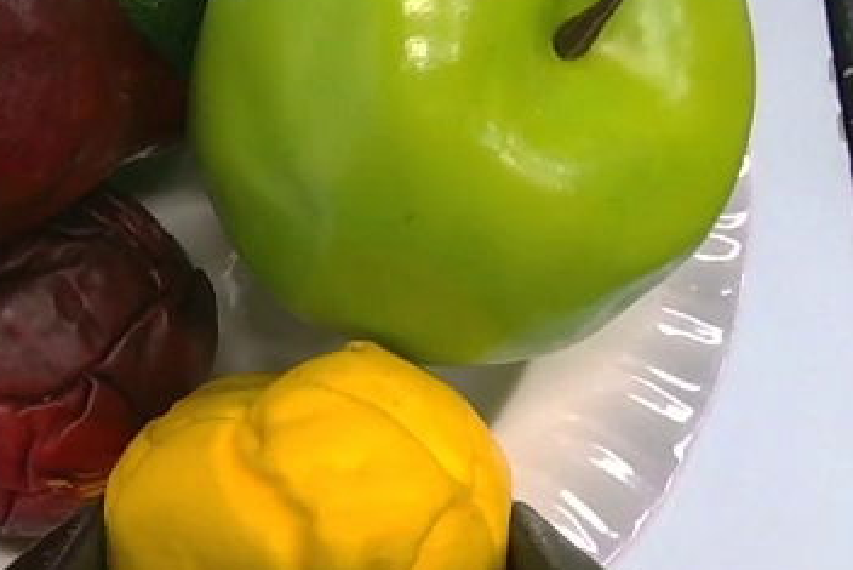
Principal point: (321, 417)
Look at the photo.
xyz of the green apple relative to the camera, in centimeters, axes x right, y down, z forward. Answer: [1.7, -3.9, 10.9]
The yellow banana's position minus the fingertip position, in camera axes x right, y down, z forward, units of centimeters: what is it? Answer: [0.0, -0.1, -3.7]
